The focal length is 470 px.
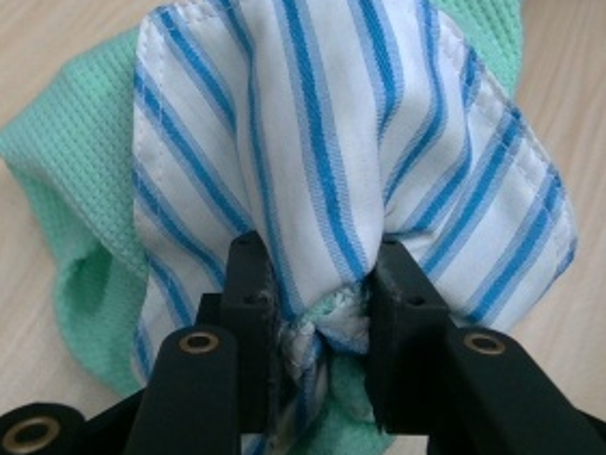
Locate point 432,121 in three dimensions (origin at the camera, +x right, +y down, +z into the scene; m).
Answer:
(0.025, -0.020, 0.092)

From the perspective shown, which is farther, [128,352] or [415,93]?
[128,352]

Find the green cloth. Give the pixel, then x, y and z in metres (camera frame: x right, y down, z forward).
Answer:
(67, 164), at (-0.056, -0.015, 0.107)

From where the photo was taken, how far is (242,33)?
0.094m

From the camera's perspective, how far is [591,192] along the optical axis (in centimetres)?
18.8

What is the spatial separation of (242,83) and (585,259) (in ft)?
0.479

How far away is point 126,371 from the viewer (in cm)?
12.2

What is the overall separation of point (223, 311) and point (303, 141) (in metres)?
0.033

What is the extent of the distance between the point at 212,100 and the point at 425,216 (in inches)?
2.02

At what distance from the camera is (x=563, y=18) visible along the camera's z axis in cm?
22.3

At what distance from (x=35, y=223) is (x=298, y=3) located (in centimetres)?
11.5

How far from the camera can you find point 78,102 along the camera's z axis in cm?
10.8

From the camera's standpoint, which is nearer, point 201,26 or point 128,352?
point 201,26

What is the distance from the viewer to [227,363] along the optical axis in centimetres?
6.5

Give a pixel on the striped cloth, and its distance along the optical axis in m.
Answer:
(333, 143), 0.084 m

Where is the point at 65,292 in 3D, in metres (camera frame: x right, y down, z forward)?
(-0.067, 0.018, 0.127)

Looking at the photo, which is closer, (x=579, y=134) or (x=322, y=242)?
(x=322, y=242)

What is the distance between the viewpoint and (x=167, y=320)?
0.109 m

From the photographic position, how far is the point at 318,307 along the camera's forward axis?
0.289 ft
